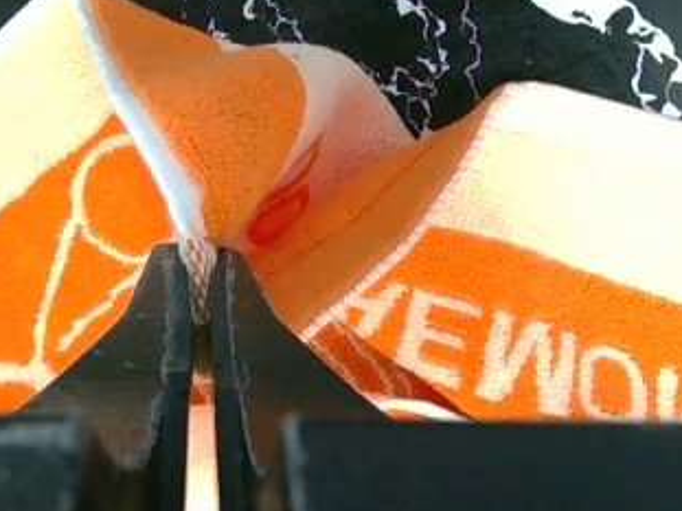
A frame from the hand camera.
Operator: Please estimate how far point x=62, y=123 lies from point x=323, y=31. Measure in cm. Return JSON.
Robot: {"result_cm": 9.9}
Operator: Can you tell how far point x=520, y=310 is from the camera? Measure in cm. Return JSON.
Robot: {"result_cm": 28.8}
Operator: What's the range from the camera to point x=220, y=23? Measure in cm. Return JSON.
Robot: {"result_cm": 29.0}
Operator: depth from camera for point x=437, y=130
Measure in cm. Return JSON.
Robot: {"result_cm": 28.9}
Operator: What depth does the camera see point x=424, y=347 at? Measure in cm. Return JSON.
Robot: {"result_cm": 28.7}
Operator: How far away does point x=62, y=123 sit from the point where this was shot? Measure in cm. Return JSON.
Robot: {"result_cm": 29.6}
